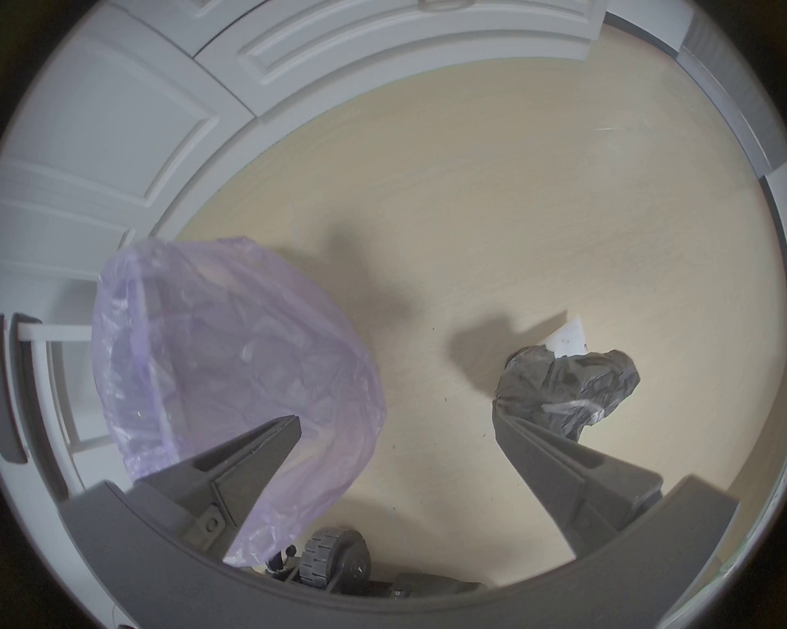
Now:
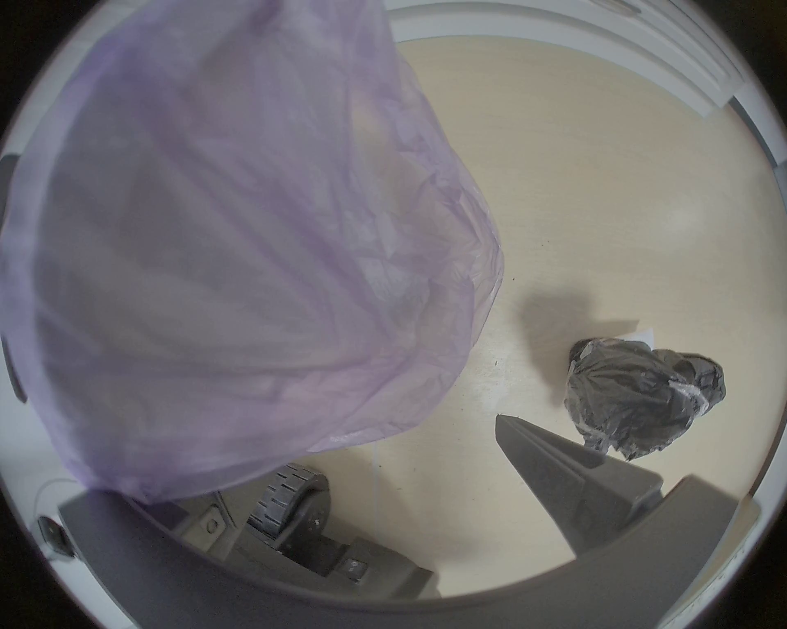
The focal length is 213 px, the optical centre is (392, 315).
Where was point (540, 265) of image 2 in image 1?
[451, 308]
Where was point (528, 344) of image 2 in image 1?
[466, 375]
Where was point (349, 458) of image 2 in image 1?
[367, 509]
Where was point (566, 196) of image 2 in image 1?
[456, 236]
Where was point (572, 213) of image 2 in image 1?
[466, 249]
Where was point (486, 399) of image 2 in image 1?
[451, 430]
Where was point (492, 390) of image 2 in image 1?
[453, 421]
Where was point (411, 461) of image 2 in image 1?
[415, 496]
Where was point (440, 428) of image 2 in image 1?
[425, 463]
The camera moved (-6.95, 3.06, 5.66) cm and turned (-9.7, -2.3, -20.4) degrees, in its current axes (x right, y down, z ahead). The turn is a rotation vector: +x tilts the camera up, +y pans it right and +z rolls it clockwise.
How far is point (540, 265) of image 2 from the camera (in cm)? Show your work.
In image 1: (451, 308)
Lens distortion: too large to triangulate
Depth by eye ≈ 19.9 cm
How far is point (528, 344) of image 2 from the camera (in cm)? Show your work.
In image 1: (466, 375)
Lens distortion: too large to triangulate
Depth by eye ≈ 20.7 cm
